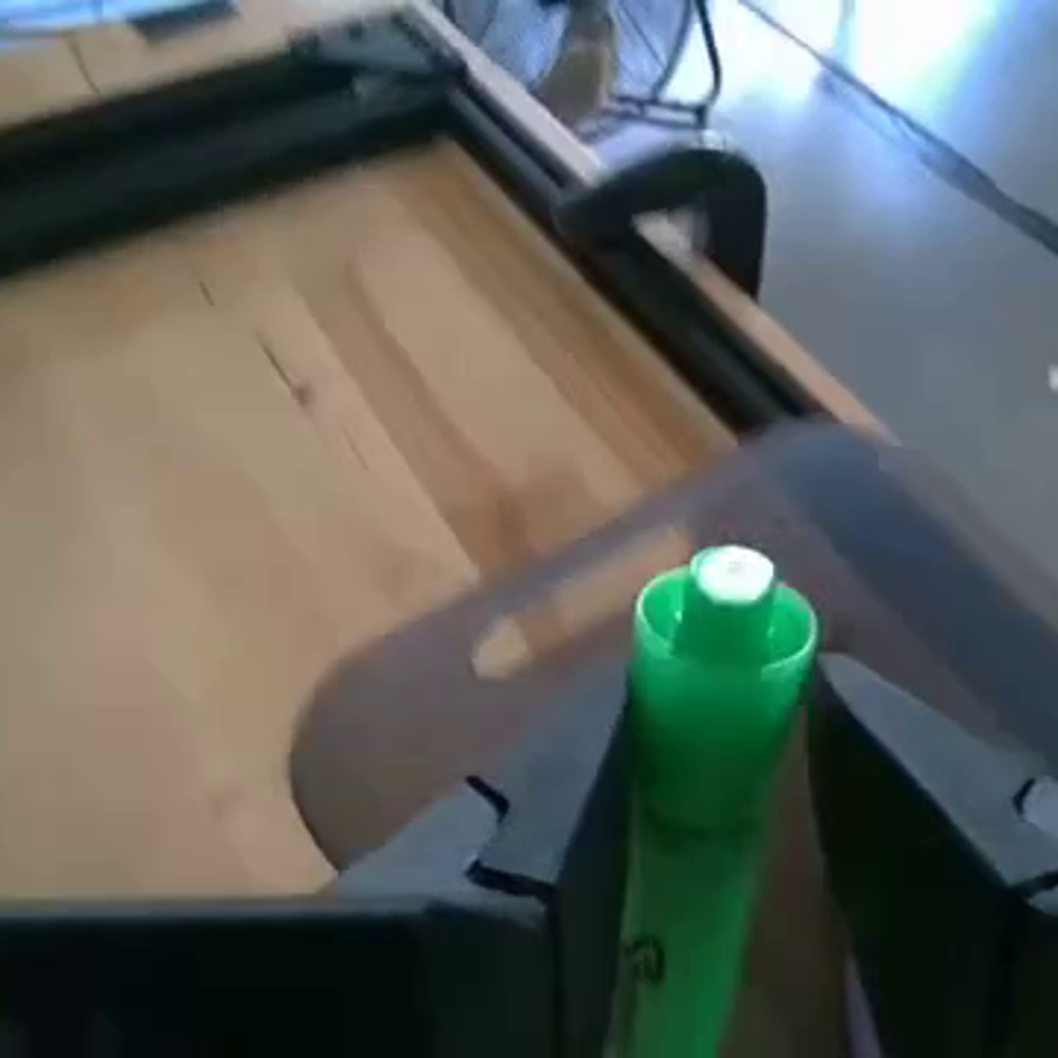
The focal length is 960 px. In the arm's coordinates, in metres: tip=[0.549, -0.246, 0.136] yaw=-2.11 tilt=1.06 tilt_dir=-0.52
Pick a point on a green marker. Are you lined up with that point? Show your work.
Green marker: at (715, 683)
Spot straight below the gripper: (729, 696)
Error right in the image ≈ -0.003 m
Error up in the image ≈ -0.009 m
Image right, in the arm's axes = (cos(yaw), sin(yaw)) = (cos(-2.11), sin(-2.11)) = (-0.513, -0.858)
Image up, in the arm's axes = (-sin(yaw), cos(yaw)) = (0.858, -0.513)
Move = error right · image right + error up · image up = -0.003 · (-0.513, -0.858) + (-0.009) · (0.858, -0.513) = (-0.006, 0.007) m
Target = tip + move = (0.549, -0.246) + (-0.006, 0.007) = (0.543, -0.239) m
Length of the move = √((-0.006)² + 0.007²) = 0.009 m
Lined up (within 0.02 m)? 0.009 < 0.02, so yes
